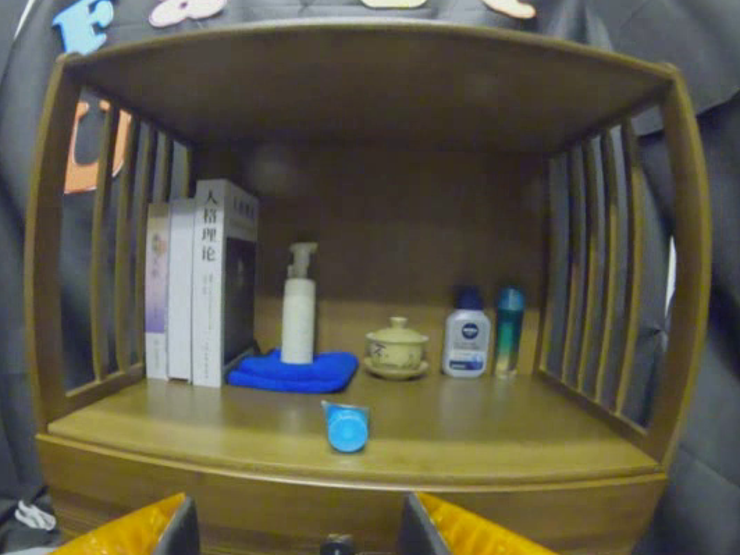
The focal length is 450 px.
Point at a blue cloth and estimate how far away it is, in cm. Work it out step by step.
Location: (263, 372)
Edges: (233, 369), (354, 373)
Size in pixels = √((354 − 233)² + (373 − 369)²) = 121 px
Actual size ≈ 14.1 cm
Depth = focal length × actual size / size in pixels = 450 × 14.1 / 121 = 52.4 cm
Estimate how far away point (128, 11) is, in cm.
90.4
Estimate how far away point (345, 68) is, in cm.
34.7
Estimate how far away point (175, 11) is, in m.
0.91
